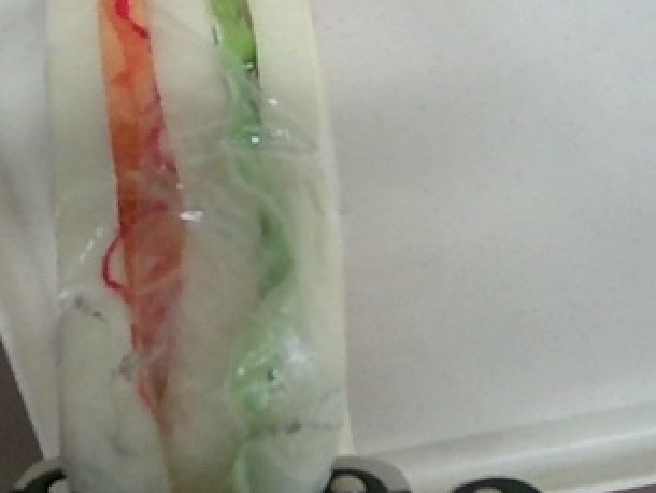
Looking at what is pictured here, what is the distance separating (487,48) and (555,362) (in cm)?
9.4

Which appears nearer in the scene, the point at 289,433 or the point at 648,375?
the point at 289,433

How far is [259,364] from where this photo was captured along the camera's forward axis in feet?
0.388

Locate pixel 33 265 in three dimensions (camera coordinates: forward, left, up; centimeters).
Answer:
(23.0, 8.2, -0.5)

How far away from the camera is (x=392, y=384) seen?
0.248 meters

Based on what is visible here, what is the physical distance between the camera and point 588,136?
223 mm

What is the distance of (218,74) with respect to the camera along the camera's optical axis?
0.429 ft

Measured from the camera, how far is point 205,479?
11.1 cm

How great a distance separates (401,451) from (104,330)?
0.515 feet

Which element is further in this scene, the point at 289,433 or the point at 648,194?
the point at 648,194

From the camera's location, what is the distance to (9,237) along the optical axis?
22.6 cm

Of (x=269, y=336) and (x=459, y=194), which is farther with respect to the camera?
(x=459, y=194)

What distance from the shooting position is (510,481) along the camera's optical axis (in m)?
0.123

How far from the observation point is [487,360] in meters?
0.247

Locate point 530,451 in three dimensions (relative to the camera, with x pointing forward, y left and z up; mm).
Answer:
(258, -60, -60)

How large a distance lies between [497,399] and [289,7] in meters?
0.151

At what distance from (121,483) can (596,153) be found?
160 mm

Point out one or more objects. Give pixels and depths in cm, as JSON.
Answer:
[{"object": "cream tray", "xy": [631, 11], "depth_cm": 21.1}, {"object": "sandwich", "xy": [192, 272], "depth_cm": 12.0}]
